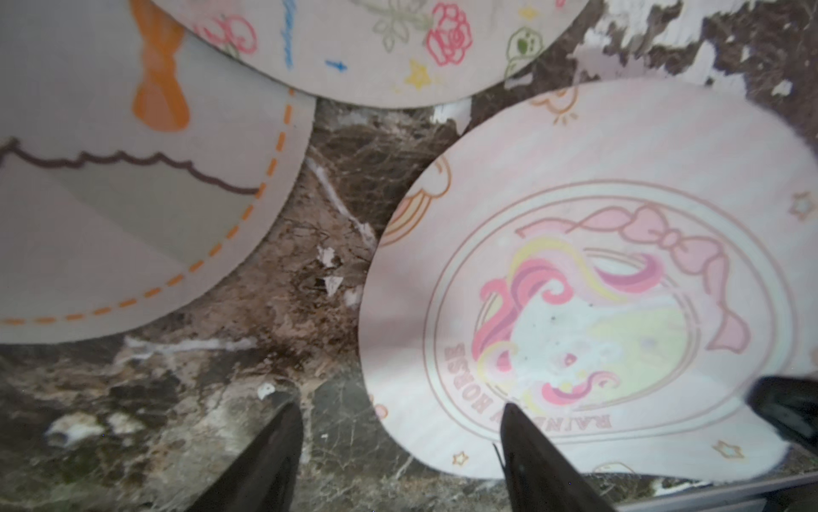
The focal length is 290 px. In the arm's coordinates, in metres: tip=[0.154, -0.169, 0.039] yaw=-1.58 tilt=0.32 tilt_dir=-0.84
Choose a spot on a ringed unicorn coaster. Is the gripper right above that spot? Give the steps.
Ringed unicorn coaster: pixel (592, 281)
Going straight down, the gripper lands at: (387, 366)
Offset right in the picture ≈ 0.079 m
Offset up in the picture ≈ 0.035 m
Picture right, in the arm's axes = (cos(yaw), sin(yaw)) = (cos(-1.58), sin(-1.58)) = (-0.009, -1.000)
Picture up, in the arm's axes = (-sin(yaw), cos(yaw)) = (1.000, -0.009)
Move = offset right × picture right + offset up × picture up = 0.079 × (-0.009, -1.000) + 0.035 × (1.000, -0.009) = (0.034, -0.079) m
Goal = tip + move = (0.154, -0.169) + (0.034, -0.079) = (0.188, -0.248) m
Distance to move = √(0.034² + (-0.079)²) = 0.086 m
Lined up (within 0.02 m)? 0.086 ≥ 0.02, so no
